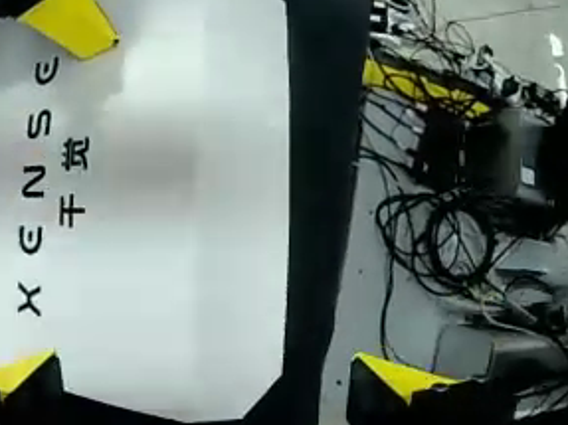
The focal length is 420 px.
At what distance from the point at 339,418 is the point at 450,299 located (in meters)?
0.435

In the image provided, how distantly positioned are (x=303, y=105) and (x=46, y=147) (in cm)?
16.5

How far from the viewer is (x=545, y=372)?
87.5cm

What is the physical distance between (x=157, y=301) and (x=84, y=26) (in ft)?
0.374

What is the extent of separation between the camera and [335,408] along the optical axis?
104.8cm

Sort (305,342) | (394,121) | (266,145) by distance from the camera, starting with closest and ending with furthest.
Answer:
(266,145) < (305,342) < (394,121)

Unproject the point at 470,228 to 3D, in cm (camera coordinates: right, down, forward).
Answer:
(51.5, 4.2, 107.1)

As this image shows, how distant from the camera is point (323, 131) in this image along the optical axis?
272 millimetres

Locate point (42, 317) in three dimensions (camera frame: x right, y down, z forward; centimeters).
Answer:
(-10.2, 4.6, 15.4)

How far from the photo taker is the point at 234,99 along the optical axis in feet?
0.548

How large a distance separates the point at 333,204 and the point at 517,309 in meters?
0.965

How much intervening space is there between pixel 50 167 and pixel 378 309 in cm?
93.4

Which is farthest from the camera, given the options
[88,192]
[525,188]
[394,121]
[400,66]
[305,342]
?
[400,66]

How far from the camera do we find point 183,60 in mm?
153

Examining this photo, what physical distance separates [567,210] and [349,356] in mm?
687

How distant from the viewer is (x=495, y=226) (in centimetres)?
107.6

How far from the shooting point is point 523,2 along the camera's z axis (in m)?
1.460

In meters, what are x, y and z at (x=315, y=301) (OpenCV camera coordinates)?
(0.021, 0.056, 0.262)

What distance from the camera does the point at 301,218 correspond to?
0.263 metres

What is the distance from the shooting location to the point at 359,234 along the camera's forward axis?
99.6 cm

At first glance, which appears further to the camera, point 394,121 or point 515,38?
point 515,38

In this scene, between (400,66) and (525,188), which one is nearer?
(525,188)

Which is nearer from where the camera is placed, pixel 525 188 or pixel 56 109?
pixel 56 109
